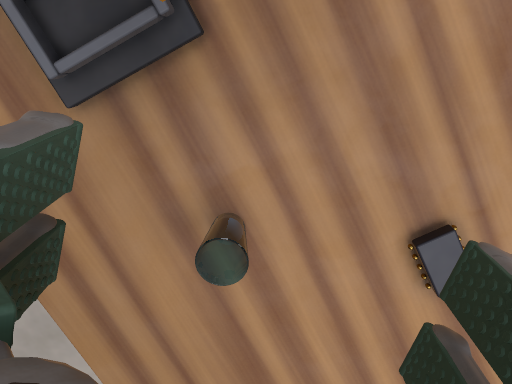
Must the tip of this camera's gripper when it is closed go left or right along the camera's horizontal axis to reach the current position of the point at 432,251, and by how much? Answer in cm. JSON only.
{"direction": "right", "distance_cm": 13.5}

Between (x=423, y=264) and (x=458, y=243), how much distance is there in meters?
0.030

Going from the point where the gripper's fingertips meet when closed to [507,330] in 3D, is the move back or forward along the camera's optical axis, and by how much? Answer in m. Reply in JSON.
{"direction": "back", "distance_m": 0.027}

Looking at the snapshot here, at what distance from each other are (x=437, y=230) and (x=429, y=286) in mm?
50

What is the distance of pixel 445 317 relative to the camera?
365 millimetres

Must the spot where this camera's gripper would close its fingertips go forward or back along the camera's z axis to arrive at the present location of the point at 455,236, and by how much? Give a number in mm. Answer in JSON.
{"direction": "forward", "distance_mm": 197}

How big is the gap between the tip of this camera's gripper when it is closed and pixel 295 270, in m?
0.233

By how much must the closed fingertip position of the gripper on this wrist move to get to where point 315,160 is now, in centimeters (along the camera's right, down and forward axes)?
(4.5, -4.4, 19.6)

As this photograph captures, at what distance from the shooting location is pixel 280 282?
358mm

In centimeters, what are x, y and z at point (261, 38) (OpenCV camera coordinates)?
(0.4, -10.7, 29.7)

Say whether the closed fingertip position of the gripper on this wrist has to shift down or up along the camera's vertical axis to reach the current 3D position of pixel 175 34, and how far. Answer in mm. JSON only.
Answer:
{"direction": "up", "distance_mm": 124}

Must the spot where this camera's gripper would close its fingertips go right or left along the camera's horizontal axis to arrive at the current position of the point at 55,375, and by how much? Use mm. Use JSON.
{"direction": "left", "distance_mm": 19}

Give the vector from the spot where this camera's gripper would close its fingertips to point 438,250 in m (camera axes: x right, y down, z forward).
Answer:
(0.139, 0.025, 0.201)

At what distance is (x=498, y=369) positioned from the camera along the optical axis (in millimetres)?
100

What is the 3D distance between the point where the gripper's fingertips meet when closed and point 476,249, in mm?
62

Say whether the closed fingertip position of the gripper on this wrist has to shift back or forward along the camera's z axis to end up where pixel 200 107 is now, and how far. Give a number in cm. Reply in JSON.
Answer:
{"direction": "forward", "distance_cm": 18.6}

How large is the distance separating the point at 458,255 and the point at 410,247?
0.035 metres

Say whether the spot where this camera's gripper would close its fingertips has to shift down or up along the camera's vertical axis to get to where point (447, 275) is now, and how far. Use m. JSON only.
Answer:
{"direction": "down", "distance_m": 0.045}

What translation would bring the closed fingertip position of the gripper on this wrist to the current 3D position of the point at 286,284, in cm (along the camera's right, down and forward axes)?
(2.5, 5.7, 23.1)

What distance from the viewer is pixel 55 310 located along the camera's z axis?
37.1 centimetres
